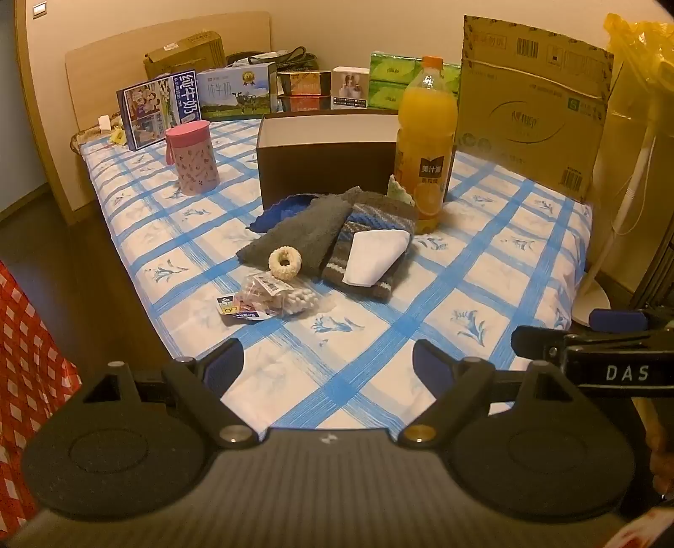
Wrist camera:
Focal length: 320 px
If the pink canister seen at x=188, y=141 and the tall orange juice bottle seen at x=426, y=115 swapped places, which way would the tall orange juice bottle seen at x=426, y=115 have to move across the image, left or right? Return JSON.
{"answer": "left"}

If something were placed exactly halfway between the pink canister seen at x=188, y=141 and the tall orange juice bottle seen at x=426, y=115, would it appear to the right of the pink canister seen at x=188, y=141? Return JSON.
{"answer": "yes"}

